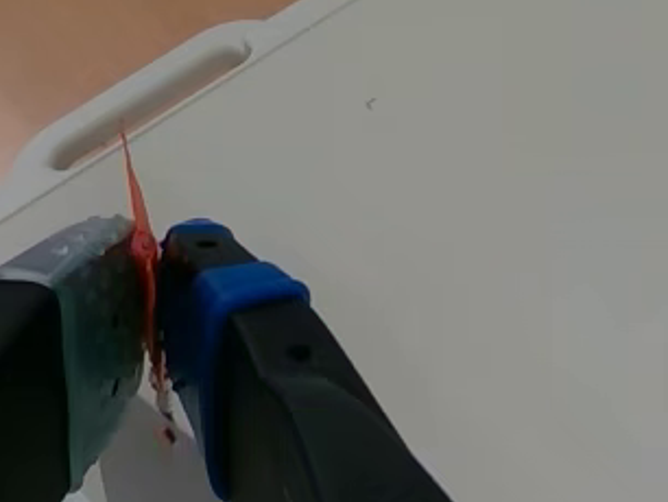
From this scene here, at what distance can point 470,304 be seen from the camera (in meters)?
0.29

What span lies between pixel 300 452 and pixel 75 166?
29.7cm

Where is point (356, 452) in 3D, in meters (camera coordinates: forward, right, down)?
(0.075, 0.002, 0.017)

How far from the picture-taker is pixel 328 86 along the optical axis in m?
0.35

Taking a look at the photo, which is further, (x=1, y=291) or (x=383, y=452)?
(x=1, y=291)

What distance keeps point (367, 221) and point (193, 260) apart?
20.8cm

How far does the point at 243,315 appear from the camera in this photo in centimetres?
10.0

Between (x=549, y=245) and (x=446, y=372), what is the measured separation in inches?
2.31

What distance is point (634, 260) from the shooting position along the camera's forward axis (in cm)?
29.6

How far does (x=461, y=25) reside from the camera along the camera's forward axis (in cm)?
36.1

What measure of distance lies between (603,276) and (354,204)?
0.294 feet

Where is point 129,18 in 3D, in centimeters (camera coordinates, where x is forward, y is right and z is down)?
(72.8, -17.8, -20.3)

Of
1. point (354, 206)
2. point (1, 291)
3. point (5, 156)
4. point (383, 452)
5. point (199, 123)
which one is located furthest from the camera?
point (5, 156)

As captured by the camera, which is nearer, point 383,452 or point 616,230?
point 383,452

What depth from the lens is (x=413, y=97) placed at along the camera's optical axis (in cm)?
34.5

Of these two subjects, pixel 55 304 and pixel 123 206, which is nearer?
pixel 55 304

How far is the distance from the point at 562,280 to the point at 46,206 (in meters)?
0.20

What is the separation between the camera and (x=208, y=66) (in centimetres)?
38.2

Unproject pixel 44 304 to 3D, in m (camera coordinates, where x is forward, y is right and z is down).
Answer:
(0.098, -0.034, 0.006)

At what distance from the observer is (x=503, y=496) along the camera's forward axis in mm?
261

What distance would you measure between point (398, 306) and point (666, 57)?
0.477 ft

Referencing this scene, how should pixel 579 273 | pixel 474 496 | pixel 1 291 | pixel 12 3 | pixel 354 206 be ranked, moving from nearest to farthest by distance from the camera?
pixel 1 291 → pixel 474 496 → pixel 579 273 → pixel 354 206 → pixel 12 3

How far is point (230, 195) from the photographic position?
331mm
